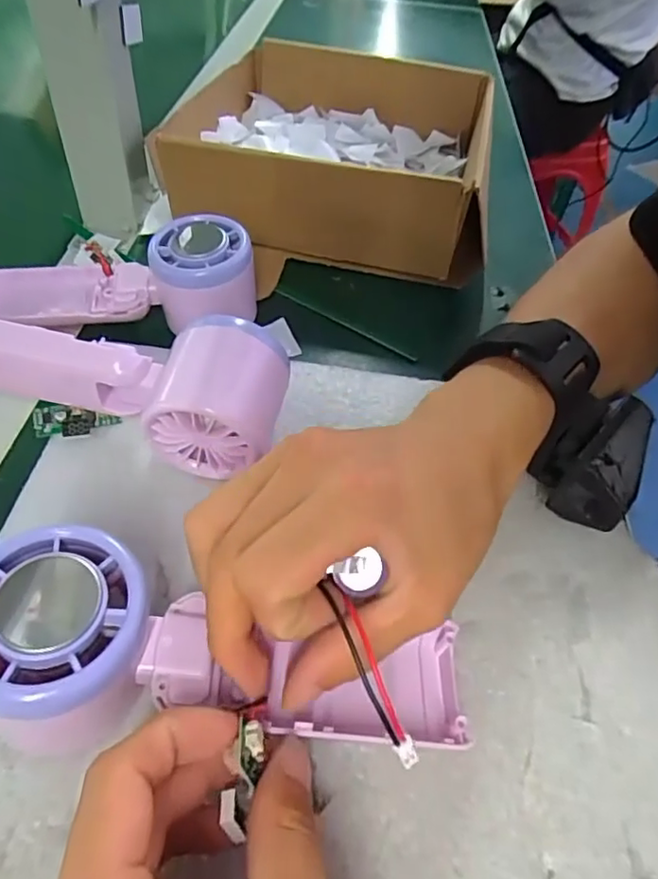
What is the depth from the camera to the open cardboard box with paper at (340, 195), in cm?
45.8
